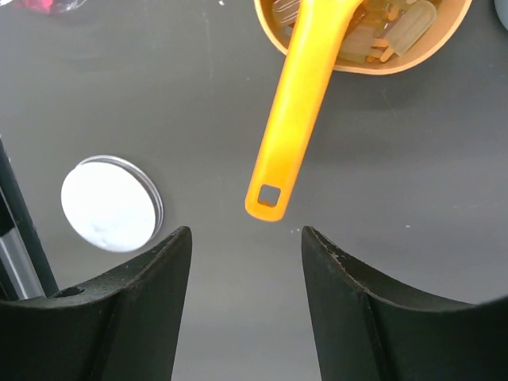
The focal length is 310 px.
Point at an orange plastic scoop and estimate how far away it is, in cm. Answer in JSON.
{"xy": [323, 20], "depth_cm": 13.3}
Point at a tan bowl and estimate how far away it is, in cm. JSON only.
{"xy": [447, 27], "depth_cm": 15.1}
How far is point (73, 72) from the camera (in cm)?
22.3
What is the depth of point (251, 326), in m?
0.300
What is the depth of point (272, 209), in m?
0.165
